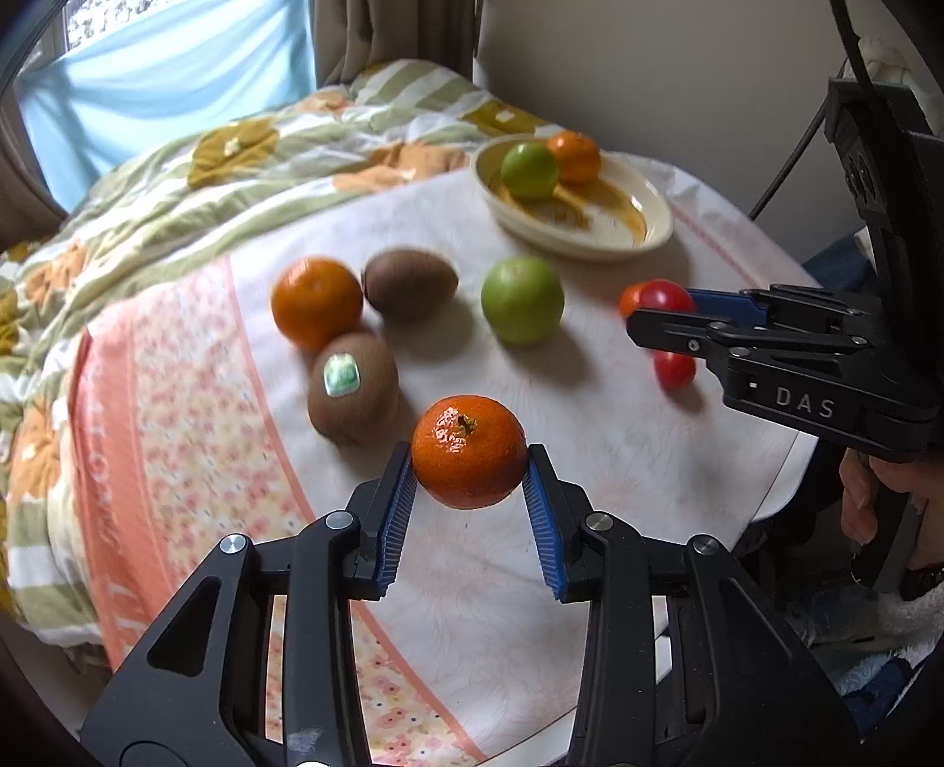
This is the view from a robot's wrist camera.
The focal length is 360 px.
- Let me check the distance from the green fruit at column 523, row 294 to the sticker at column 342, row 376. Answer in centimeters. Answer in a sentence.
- The actual distance between the green fruit at column 523, row 294 and the sticker at column 342, row 376 is close to 10.7 cm.
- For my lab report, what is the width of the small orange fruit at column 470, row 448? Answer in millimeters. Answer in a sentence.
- A gripper closing on the small orange fruit at column 470, row 448 needs an opening of about 35 mm.
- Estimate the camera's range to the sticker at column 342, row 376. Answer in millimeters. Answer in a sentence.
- The z-distance from the camera to the sticker at column 342, row 376 is 167 mm.
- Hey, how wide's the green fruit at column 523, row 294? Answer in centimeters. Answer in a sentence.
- From the image, the width of the green fruit at column 523, row 294 is estimated at 4.9 cm.
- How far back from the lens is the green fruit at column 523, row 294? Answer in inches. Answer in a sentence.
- The green fruit at column 523, row 294 lies at roughly 7.9 in from the camera.
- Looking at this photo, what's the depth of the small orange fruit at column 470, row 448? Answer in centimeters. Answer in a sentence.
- The camera sees the small orange fruit at column 470, row 448 at a depth of 10.0 cm.
